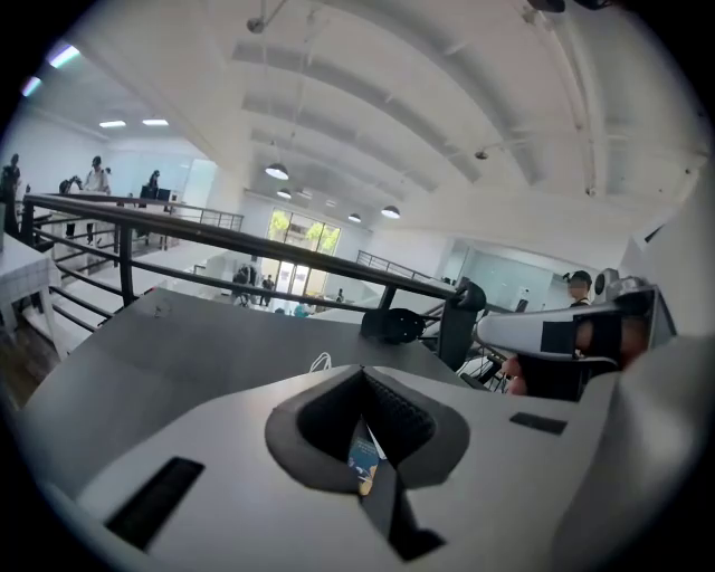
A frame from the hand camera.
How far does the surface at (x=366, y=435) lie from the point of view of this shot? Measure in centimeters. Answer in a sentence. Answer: The surface at (x=366, y=435) is at a depth of 28.3 centimeters.
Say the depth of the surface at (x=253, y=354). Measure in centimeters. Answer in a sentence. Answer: The camera sees the surface at (x=253, y=354) at a depth of 39.1 centimeters.
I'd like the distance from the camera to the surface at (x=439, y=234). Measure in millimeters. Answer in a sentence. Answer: From the lens, the surface at (x=439, y=234) is about 4572 millimeters away.
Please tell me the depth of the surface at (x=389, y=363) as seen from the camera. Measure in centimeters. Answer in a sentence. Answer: The estimated depth of the surface at (x=389, y=363) from the camera is 57.5 centimeters.
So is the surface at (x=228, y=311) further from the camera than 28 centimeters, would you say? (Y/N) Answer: Y.
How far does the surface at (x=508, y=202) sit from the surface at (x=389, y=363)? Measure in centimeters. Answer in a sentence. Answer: The surface at (x=508, y=202) lies at a distance from the surface at (x=389, y=363) of about 455.0 centimeters.
